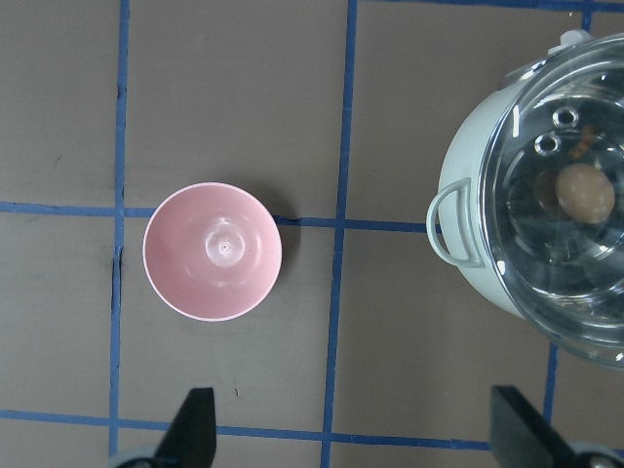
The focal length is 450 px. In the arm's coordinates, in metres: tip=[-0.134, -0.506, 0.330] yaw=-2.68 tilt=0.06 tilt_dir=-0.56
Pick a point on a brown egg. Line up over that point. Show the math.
Brown egg: pixel (586, 195)
Spot straight below the gripper: (336, 271)
Error right in the image ~ 0.236 m
Error up in the image ~ 0.077 m
Image right, in the arm's axes = (cos(yaw), sin(yaw)) = (cos(-2.68), sin(-2.68)) = (-0.895, -0.445)
Image up, in the arm's axes = (-sin(yaw), cos(yaw)) = (0.445, -0.895)
Move = error right * image right + error up * image up = 0.236 * (-0.895, -0.445) + 0.077 * (0.445, -0.895) = (-0.177, -0.174) m
New position = tip + move = (-0.134, -0.506) + (-0.177, -0.174) = (-0.311, -0.680) m
Length of the move = sqrt((-0.177)**2 + (-0.174)**2) = 0.248 m
Lined up already (within 0.02 m)? 0.248 >= 0.02, so no
